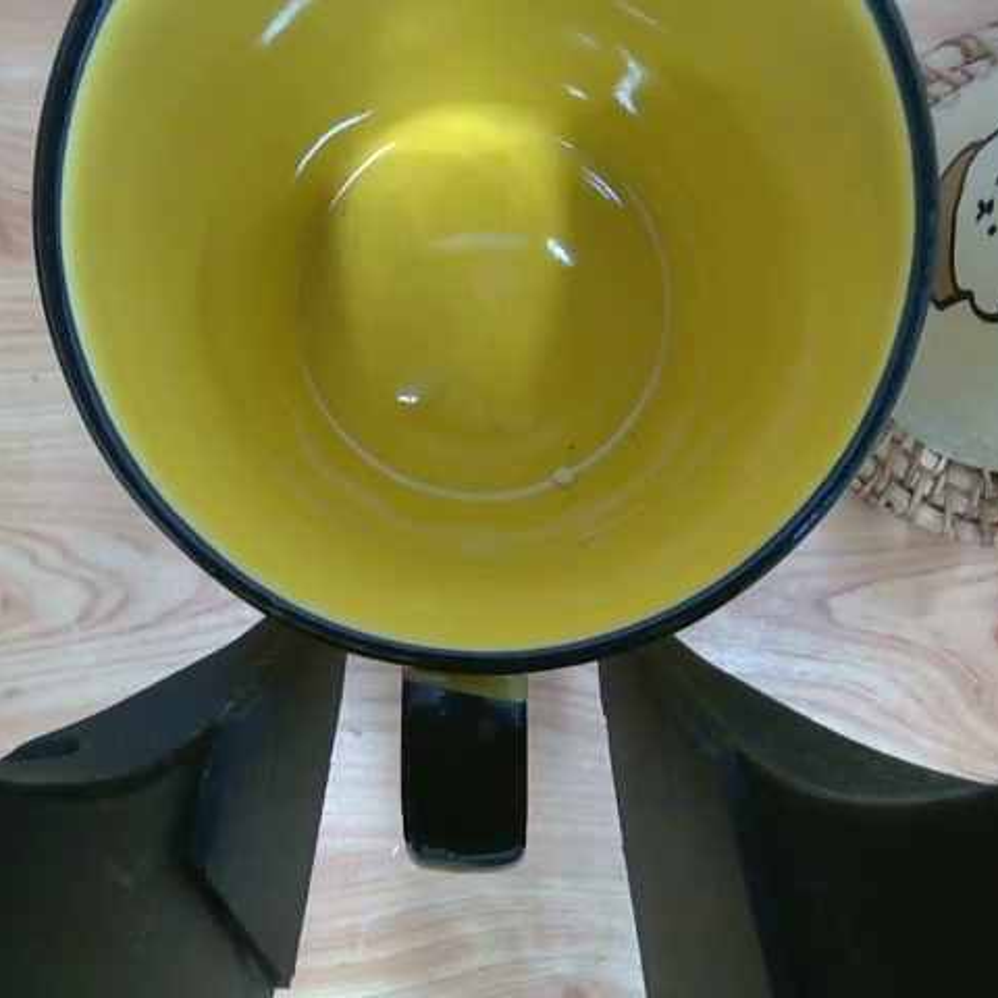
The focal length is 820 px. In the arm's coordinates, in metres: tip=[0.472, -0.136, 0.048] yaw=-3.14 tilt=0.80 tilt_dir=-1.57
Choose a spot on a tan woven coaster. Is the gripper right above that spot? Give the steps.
Tan woven coaster: pixel (957, 500)
Where the gripper would land: (470, 607)
Offset right in the picture: about 0.102 m
Offset up in the picture: about 0.021 m
Picture right, in the arm's axes = (cos(yaw), sin(yaw)) = (cos(-3.14), sin(-3.14)) = (-1.000, -0.002)
Picture up, in the arm's axes = (-sin(yaw), cos(yaw)) = (0.002, -1.000)
Move = offset right * picture right + offset up * picture up = 0.102 * (-1.000, -0.002) + 0.021 * (0.002, -1.000) = (-0.102, -0.021) m
New position = tip + move = (0.472, -0.136) + (-0.102, -0.021) = (0.370, -0.157) m
Distance to move = sqrt((-0.102)^2 + (-0.021)^2) = 0.104 m
Lined up (within 0.02 m)? 0.104 >= 0.02, so no
